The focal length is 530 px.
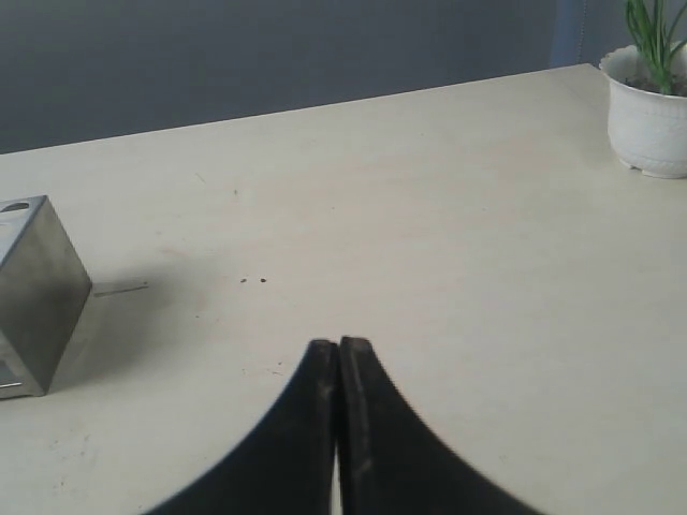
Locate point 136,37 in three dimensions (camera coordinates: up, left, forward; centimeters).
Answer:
(32.2, 33.2, 86.4)

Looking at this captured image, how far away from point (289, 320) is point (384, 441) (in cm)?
29.9

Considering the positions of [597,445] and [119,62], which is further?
[119,62]

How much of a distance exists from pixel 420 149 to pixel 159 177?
27.5cm

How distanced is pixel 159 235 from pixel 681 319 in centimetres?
40.2

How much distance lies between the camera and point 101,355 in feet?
1.197

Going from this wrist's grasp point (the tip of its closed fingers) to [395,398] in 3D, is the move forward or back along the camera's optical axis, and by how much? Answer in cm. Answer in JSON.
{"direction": "back", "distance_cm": 3.0}

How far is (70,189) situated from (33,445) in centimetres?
31.9

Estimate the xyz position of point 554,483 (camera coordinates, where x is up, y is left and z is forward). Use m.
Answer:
(-0.121, -0.104, 0.262)

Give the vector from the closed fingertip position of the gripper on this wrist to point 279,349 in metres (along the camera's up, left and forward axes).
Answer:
(-0.044, 0.041, 0.231)

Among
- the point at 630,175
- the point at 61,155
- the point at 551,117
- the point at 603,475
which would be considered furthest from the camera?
the point at 61,155

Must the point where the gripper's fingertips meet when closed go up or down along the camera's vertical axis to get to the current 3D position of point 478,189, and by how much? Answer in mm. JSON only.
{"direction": "up", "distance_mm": 73}

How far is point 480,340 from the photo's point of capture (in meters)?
0.337

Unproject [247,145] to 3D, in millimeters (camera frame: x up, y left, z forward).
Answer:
(101, 106, 596)

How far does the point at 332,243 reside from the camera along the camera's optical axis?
435 millimetres

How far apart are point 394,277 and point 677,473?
0.663 feet

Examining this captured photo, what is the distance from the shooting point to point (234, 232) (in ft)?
1.522

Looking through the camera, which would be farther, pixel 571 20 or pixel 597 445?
pixel 571 20

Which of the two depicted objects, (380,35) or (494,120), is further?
(380,35)

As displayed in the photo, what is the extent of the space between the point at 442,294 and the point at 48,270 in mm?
273

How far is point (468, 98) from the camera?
62.8cm

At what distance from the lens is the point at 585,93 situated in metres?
0.599

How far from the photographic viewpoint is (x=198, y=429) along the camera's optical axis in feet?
1.016

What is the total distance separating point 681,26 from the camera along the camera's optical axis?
582 millimetres

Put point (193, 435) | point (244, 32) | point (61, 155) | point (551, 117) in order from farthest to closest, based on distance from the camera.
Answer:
1. point (244, 32)
2. point (61, 155)
3. point (551, 117)
4. point (193, 435)

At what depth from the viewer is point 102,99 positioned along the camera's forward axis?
923 mm

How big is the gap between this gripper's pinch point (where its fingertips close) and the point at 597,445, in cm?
21.6
